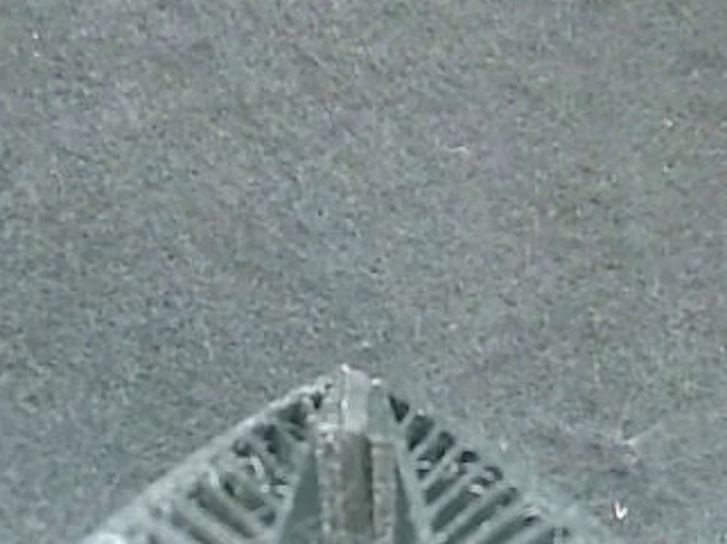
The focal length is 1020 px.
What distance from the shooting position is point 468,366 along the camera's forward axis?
0.15 meters

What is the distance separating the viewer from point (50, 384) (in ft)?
0.49

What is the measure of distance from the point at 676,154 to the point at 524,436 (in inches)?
1.84

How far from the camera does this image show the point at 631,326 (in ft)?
0.48

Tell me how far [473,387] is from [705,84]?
56 mm

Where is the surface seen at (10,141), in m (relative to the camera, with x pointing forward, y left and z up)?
(0.155, 0.053, 0.020)

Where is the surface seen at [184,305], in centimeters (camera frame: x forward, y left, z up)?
(15.1, 2.6, -0.5)

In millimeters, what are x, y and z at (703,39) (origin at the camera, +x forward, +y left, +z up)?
(150, -51, 35)

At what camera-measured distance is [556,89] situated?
151 millimetres

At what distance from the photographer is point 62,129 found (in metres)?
0.15

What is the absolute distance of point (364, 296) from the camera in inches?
5.87

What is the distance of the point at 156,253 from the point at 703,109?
0.08 metres

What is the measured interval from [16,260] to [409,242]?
0.190ft

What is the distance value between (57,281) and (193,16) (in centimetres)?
4.4

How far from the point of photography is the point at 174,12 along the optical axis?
6.15 inches

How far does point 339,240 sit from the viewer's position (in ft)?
0.49

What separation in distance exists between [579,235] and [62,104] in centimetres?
8.0

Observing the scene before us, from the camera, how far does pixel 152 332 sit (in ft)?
0.49
